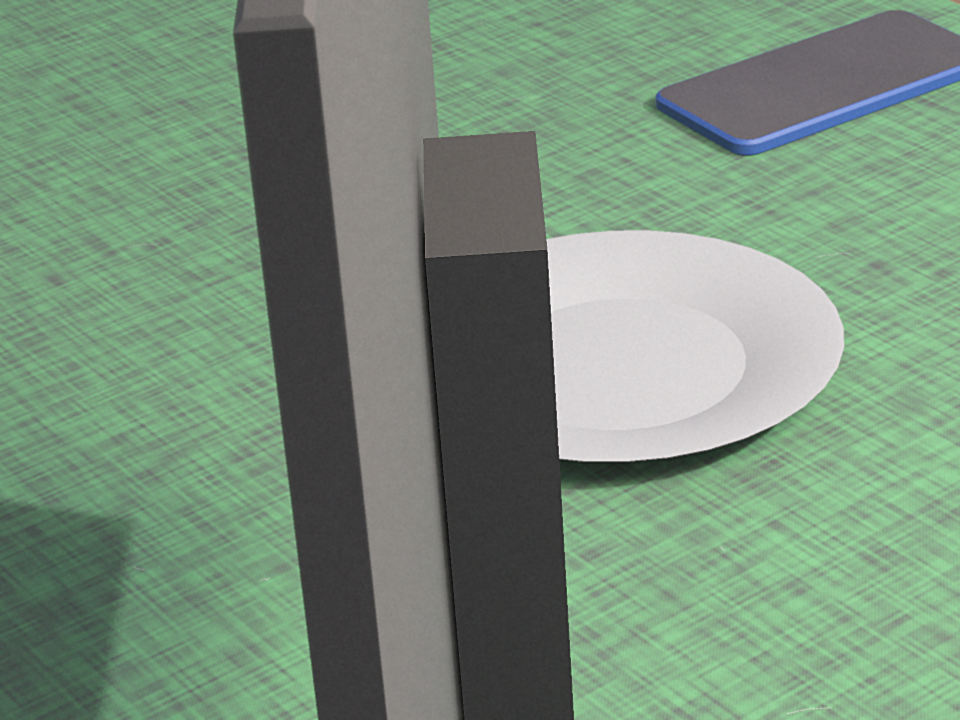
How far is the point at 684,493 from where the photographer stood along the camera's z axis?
932mm

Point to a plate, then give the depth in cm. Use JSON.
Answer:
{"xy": [680, 343], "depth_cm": 101.5}

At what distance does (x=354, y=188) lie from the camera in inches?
11.80

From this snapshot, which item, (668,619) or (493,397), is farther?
(668,619)

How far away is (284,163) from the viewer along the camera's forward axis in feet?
0.839

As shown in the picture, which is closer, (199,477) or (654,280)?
(199,477)

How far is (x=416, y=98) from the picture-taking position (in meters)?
0.586

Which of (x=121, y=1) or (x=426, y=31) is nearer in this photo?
(x=426, y=31)

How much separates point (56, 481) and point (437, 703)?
1.744ft

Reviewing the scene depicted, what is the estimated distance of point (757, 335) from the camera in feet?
3.316

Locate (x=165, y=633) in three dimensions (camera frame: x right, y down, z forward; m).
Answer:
(-0.109, 0.095, 0.879)

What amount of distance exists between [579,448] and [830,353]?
11.3 cm

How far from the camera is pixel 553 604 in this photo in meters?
0.563

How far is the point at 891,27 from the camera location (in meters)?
1.251

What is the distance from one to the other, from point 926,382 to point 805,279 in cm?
7.3

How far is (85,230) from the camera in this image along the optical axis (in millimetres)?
1139

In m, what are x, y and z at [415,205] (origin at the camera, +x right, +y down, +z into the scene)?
(-0.013, -0.032, 0.525)

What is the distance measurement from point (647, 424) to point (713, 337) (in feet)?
0.225
